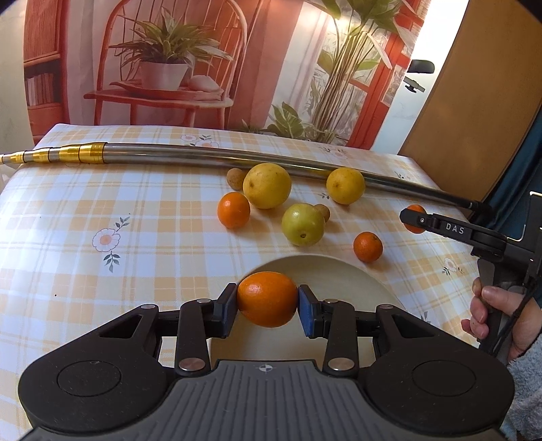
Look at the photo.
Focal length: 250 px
1. Depth of the spot at pixel <466, 147> from the viewer?
a) 52.3 centimeters
b) 81.1 centimeters
c) 125.6 centimeters
a
2. What's the distance to the spot at pixel <269, 308> from the camera position?
a) 6.7 centimeters
b) 1.7 centimeters
c) 13.2 centimeters
d) 3.4 centimeters
c
3. distance camera the spot at pixel <117, 35>
a) 21.1 centimeters
b) 91.5 centimeters
c) 43.9 centimeters
c
4. I want the depth gap: how far behind the spot at pixel <394, 389> is the spot at pixel <154, 166>?
a) 15.3 centimeters
b) 27.4 centimeters
c) 49.2 centimeters
b
